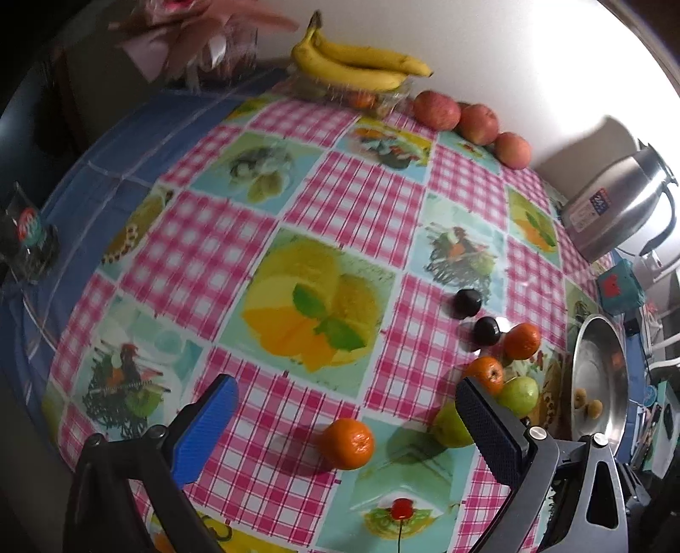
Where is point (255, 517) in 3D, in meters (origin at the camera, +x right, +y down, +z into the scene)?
(-0.064, 0.157, 0.132)

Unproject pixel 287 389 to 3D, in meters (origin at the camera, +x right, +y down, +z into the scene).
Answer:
(-0.042, 0.065, 0.180)

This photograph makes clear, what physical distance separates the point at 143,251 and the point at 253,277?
121mm

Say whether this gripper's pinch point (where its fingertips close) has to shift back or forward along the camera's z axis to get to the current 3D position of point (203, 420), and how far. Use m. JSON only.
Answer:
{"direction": "back", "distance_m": 0.056}

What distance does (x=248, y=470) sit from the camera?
149mm

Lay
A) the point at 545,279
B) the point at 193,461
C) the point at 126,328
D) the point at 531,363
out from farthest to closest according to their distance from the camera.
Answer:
1. the point at 545,279
2. the point at 531,363
3. the point at 126,328
4. the point at 193,461

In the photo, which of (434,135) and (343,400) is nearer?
(343,400)

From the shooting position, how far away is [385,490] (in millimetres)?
159

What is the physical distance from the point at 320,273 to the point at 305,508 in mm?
188

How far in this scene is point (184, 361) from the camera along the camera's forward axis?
17.0 centimetres

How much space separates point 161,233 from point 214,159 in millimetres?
111

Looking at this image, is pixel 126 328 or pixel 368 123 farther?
pixel 368 123

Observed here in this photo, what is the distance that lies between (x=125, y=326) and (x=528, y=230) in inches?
19.11

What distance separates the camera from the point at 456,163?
1.025ft

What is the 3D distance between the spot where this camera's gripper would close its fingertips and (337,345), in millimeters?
68

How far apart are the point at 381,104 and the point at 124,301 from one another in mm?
400

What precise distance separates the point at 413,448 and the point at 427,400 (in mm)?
41

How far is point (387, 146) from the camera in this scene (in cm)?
29.4

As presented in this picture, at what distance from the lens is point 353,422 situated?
0.516 ft

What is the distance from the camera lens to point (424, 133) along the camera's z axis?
1.092ft

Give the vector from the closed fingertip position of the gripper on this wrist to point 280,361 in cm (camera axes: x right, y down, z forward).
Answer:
(-4.7, 1.1, 5.5)

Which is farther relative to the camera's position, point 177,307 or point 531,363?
point 531,363

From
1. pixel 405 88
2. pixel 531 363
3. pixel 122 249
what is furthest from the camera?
pixel 405 88

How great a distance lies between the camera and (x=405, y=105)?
0.36 meters

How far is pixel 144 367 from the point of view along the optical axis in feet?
0.52

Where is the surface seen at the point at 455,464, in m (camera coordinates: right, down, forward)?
(0.094, 0.140, 0.175)

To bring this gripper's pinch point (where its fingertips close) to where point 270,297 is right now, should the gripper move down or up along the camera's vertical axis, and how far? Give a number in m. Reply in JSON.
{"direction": "up", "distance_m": 0.036}
